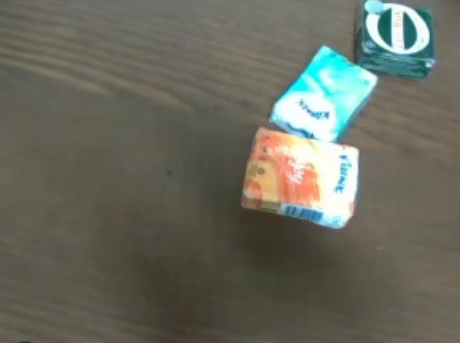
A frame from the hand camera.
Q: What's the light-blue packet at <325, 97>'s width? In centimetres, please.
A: 5.0 centimetres
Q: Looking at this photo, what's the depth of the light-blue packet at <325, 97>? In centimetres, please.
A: 37.8 centimetres
